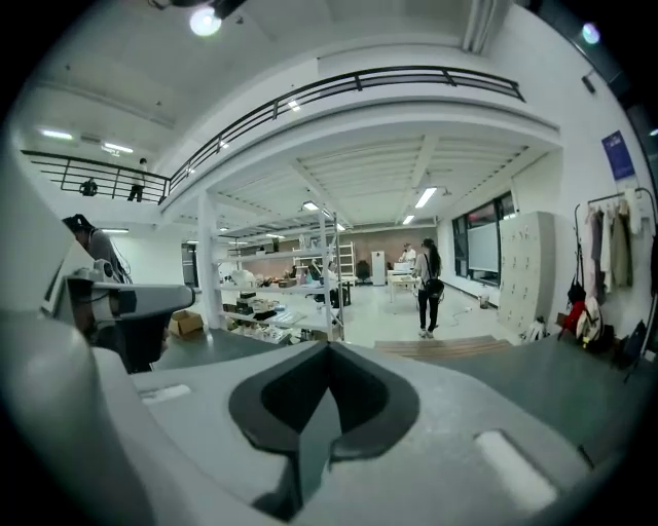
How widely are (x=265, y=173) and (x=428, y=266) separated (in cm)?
309.1

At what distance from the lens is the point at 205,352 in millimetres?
1469

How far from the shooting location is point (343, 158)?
219.7cm

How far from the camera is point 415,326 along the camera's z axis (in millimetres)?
2654

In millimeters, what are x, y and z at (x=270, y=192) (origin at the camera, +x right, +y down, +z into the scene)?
(-1306, -1573, 3069)

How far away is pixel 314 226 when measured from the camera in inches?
87.12

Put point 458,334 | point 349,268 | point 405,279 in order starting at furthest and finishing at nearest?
point 349,268
point 405,279
point 458,334

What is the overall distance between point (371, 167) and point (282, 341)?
125.46 inches

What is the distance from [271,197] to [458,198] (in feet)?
16.739

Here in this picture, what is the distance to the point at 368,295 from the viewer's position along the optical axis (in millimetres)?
5196

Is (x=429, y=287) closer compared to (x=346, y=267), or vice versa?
(x=429, y=287)

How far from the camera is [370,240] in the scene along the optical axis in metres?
5.688

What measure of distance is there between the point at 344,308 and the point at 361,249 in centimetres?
257.2

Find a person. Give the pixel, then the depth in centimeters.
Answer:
(428, 288), 213.6 centimeters

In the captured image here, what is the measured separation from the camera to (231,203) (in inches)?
117.49

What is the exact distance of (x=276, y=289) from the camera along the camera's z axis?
181.6 centimetres

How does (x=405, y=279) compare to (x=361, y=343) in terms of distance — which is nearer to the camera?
(x=361, y=343)

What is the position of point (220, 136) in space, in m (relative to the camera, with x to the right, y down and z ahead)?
(-2.117, -2.472, 2.081)
